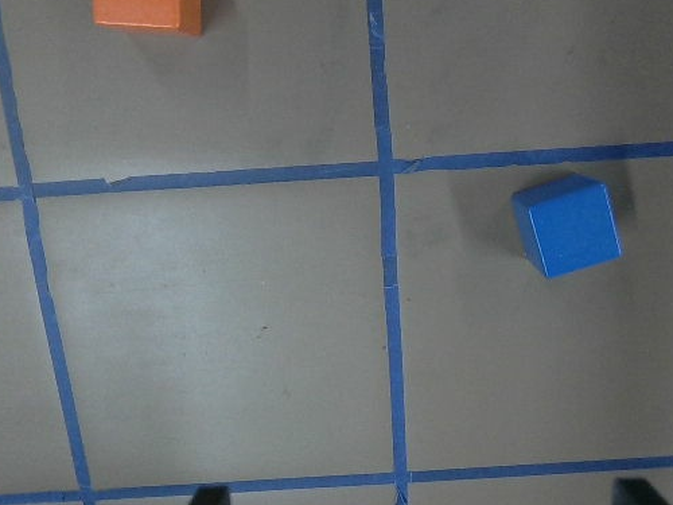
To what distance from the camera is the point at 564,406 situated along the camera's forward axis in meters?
0.457

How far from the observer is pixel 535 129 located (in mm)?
411

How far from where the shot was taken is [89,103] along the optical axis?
1.385 ft

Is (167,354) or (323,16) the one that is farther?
(167,354)

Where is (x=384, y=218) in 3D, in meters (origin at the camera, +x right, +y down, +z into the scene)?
(0.033, -0.023, 0.430)

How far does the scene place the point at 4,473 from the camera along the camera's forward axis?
0.490 meters

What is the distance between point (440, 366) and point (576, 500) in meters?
0.160

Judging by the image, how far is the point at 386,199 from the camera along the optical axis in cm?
42.7

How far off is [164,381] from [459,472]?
234 mm

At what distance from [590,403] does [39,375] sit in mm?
410

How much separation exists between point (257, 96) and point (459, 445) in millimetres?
294

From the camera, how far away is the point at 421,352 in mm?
452

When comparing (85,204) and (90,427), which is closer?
(85,204)

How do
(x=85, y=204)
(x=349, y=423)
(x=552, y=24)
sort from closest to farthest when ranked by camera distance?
1. (x=552, y=24)
2. (x=85, y=204)
3. (x=349, y=423)

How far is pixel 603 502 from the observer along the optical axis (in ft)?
1.562

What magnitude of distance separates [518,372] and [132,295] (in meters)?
0.285

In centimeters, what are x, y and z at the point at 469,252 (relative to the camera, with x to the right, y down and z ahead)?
(9.3, 0.0, 43.2)

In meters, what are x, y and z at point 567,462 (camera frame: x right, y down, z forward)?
(0.178, 0.162, 0.469)

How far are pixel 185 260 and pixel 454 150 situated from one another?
20.1cm

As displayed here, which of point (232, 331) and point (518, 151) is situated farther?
point (232, 331)

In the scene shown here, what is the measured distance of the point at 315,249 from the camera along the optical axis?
17.22 inches

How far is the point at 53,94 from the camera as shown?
1.385 feet

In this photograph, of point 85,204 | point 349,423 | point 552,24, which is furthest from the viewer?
point 349,423
